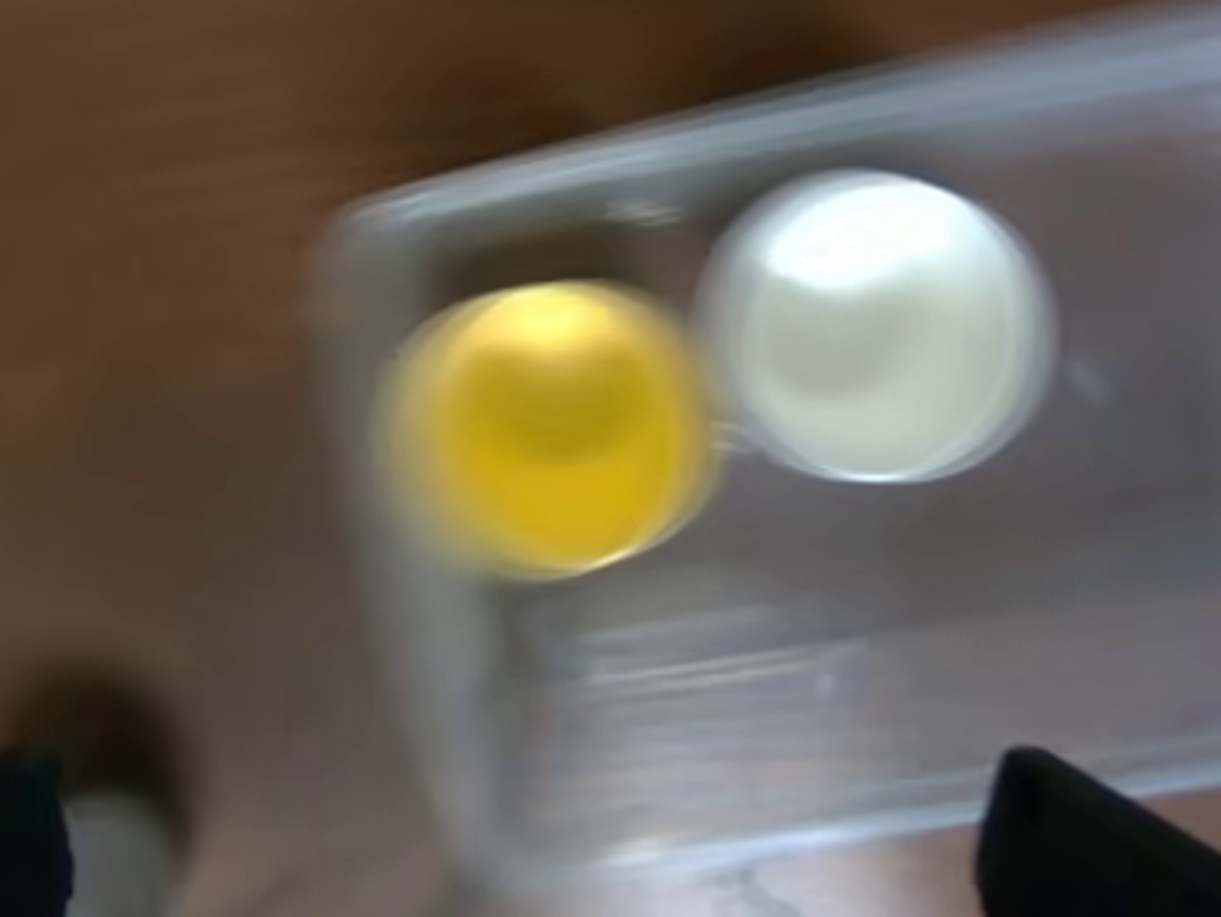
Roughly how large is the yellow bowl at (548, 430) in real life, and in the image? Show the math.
Real size ≈ 8.2 cm
Edges: (391, 464), (698, 396)
Apparent size = √((698 − 391)² + (464 − 396)²) = 314 px
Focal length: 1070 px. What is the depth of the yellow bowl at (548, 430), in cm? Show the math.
Distance = focal length × real size / apparent size = 1070 × 8.2 / 314 = 27.9 cm
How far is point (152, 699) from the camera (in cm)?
39.1
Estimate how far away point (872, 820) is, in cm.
37.8
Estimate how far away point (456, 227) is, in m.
0.361
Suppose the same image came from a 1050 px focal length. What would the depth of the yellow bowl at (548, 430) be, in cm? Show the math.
Distance = focal length × real size / apparent size = 1050 × 8.2 / 314 = 27.4 cm
